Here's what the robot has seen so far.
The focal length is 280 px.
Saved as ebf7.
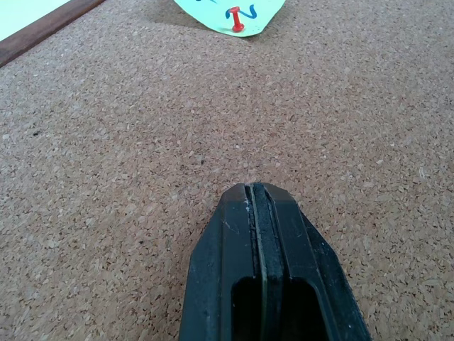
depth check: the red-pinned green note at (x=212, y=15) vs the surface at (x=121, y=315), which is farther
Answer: the red-pinned green note at (x=212, y=15)
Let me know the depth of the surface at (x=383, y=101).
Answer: around 137 mm
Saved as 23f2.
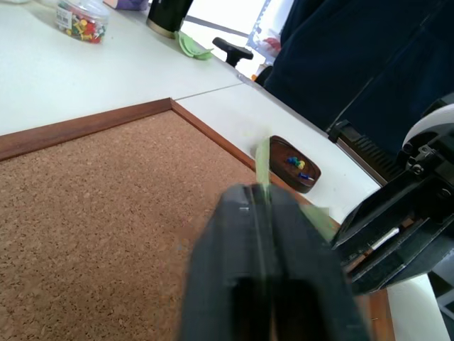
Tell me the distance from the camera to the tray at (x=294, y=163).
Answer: around 377 mm
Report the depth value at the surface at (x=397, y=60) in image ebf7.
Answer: around 156 mm
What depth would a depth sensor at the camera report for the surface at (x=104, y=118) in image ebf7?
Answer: around 131 mm
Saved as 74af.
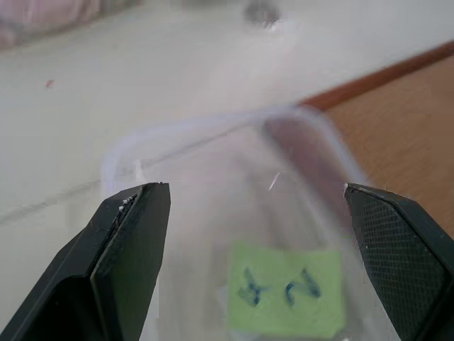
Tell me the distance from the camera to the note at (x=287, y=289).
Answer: around 180 mm
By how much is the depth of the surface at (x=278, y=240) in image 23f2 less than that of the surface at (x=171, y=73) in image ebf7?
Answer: 84 mm
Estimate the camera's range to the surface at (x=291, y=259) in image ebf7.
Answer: around 63 mm
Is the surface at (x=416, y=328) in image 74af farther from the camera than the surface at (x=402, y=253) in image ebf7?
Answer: no
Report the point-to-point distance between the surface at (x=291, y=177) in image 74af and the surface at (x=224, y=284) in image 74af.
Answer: around 103 mm
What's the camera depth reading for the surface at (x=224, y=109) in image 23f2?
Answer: around 427 mm
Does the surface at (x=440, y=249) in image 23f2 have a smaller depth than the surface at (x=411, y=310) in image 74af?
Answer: no
